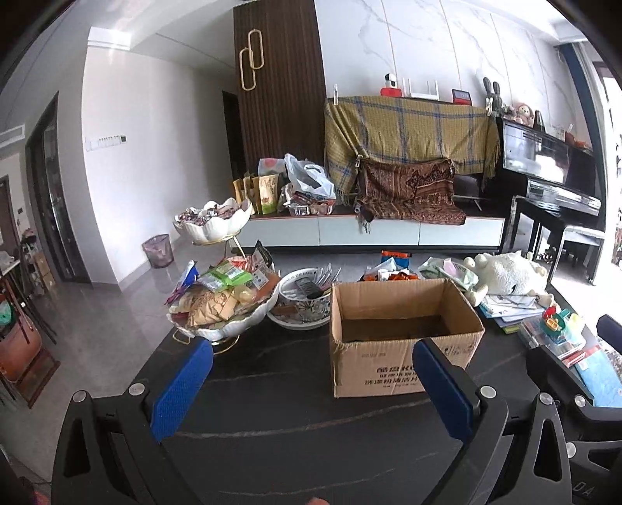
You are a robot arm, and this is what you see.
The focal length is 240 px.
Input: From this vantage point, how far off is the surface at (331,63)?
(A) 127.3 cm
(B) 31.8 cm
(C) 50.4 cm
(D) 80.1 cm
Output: (A)
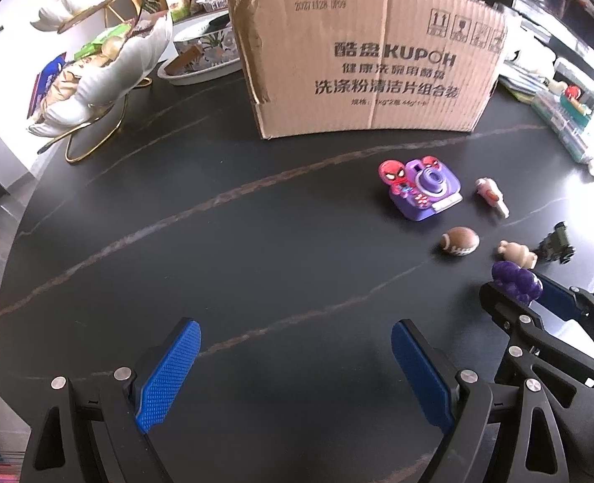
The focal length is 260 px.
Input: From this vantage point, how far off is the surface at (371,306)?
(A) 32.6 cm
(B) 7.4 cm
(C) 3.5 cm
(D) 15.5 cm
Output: (D)
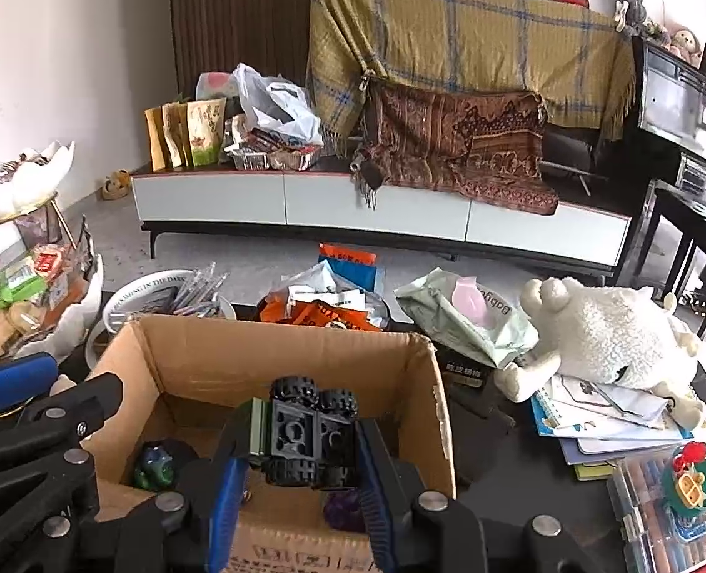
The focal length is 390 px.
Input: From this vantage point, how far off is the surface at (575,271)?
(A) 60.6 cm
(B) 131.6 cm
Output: (B)
